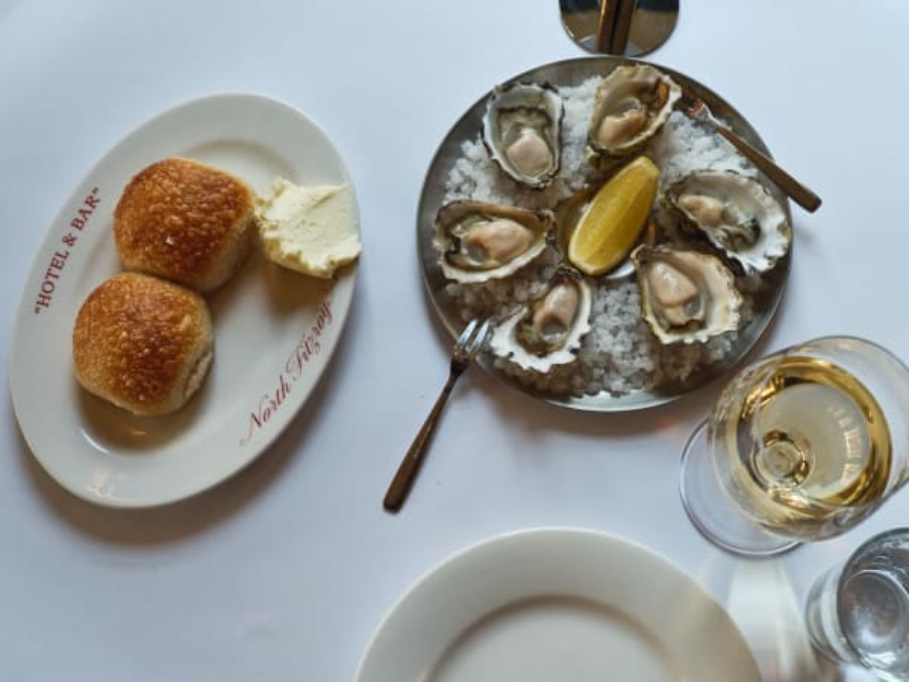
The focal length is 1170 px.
Compute the depth of the round metal oyster platter in camera coordinates. (Unit: m)
Answer:
About 0.760 meters
what's the real distance the oval white plate at x=243, y=312 to the golden brown bread roll at x=143, y=343
(Unit: m)
Answer:
About 0.074 meters
I want to know how far the lemon wedge at x=614, y=218 is from the round metal oyster platter at x=453, y=305. (Unit: m)
Answer:
About 0.117 meters
Measure how far point x=896, y=334 and the oyster fork at x=431, y=422 are from each other. (Unit: m)
Answer:
About 0.305 meters
What's the z-distance of point x=153, y=191 from the camera in m?
Answer:
About 0.769 meters
Work out how far the raw oyster at x=732, y=215 is from the camera's viewpoint. (Unit: m)
Answer:
About 0.754 meters
how far away is the oval white plate at x=243, y=312 from the camera in this shot
(Unit: m)
Answer:
About 0.789 meters
